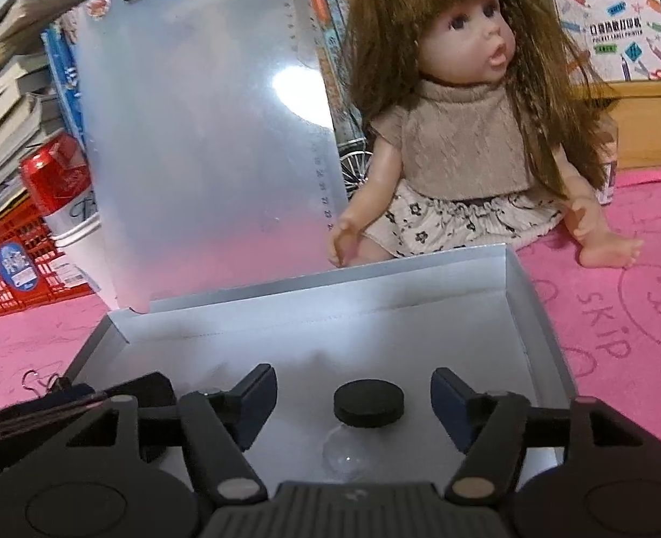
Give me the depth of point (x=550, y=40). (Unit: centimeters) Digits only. 20.9
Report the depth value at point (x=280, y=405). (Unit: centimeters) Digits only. 21.0
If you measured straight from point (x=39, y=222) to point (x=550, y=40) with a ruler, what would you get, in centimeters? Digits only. 54.3
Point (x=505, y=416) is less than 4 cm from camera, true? no
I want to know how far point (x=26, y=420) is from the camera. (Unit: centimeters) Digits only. 10.2
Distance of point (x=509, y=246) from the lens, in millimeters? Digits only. 212
